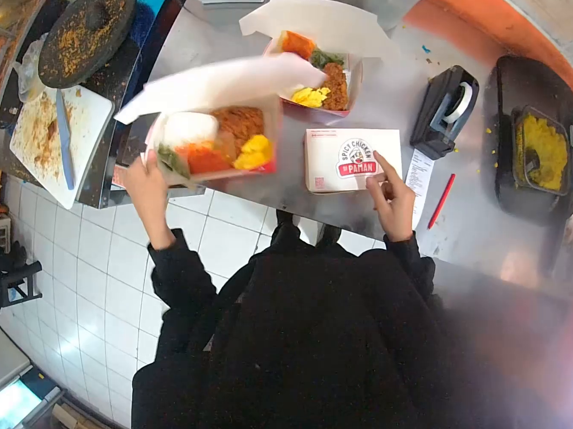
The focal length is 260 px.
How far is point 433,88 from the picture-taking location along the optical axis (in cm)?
45.0

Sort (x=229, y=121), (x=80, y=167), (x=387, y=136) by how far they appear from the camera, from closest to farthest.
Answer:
1. (x=229, y=121)
2. (x=387, y=136)
3. (x=80, y=167)

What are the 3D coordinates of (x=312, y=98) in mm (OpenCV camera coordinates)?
(50, -220, 466)

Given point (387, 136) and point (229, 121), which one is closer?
point (229, 121)

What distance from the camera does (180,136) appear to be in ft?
1.21

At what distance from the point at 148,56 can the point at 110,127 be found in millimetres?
199

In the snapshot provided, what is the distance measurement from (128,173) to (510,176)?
31.95 inches

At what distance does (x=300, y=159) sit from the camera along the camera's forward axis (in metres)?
0.53

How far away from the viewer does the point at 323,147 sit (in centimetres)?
44.1

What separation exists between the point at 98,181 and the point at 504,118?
1.04 m

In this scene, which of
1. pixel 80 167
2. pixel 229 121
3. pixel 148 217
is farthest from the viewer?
pixel 80 167

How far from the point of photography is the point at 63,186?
0.51m

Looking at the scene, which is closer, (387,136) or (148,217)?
(148,217)

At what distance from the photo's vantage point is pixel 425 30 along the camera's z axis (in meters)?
0.61

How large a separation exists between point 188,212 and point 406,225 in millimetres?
1251

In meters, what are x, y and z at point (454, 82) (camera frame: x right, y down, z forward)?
(0.338, -0.262, 0.398)

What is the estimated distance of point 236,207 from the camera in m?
1.38

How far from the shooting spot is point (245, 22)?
371mm

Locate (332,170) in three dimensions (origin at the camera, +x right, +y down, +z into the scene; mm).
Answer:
(79, -75, 446)

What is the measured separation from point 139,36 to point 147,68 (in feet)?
0.36

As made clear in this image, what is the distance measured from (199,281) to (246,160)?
191 mm

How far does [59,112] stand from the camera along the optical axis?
0.48 meters
